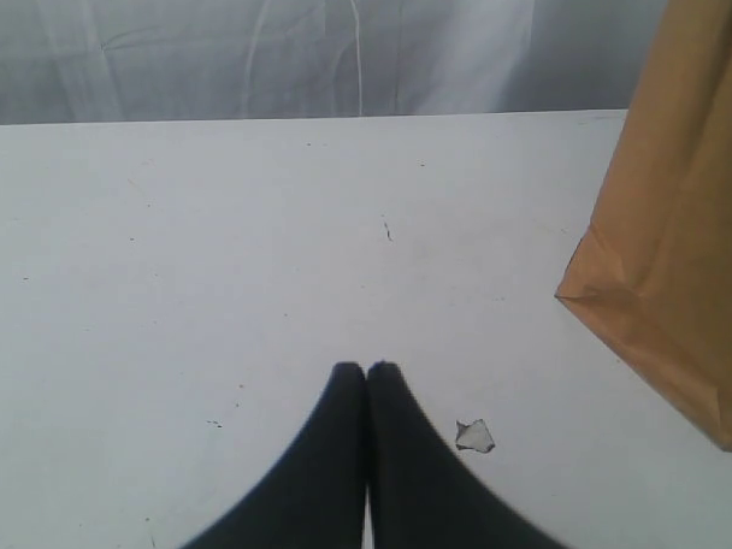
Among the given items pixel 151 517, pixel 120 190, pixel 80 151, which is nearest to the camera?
pixel 151 517

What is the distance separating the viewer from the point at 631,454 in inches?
12.47

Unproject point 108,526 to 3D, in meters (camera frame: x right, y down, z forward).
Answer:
(-0.116, 0.114, 0.274)

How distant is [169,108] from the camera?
2.448 ft

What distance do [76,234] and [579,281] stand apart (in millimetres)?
386

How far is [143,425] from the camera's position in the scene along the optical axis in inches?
12.64

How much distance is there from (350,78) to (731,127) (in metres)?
0.532

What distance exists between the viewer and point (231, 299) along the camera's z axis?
1.358 feet

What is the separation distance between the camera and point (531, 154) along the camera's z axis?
0.633m

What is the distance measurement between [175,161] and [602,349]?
0.436m

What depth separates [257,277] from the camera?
436 mm

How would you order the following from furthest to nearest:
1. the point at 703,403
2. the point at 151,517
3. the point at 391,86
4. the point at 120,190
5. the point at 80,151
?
the point at 391,86
the point at 80,151
the point at 120,190
the point at 703,403
the point at 151,517

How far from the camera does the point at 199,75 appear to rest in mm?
719

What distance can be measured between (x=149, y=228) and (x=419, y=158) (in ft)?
0.929

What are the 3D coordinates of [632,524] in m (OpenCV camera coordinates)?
(0.123, 0.115, 0.283)

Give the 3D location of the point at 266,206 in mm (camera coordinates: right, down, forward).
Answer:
(-89, -61, 526)

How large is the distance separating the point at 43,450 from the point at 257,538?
293 mm

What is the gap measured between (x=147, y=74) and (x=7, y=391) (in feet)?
1.613

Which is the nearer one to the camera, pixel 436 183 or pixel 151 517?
pixel 151 517

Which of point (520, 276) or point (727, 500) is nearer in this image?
point (727, 500)

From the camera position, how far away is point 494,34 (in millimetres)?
701

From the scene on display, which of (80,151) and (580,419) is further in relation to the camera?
(80,151)

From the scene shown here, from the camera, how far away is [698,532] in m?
0.281
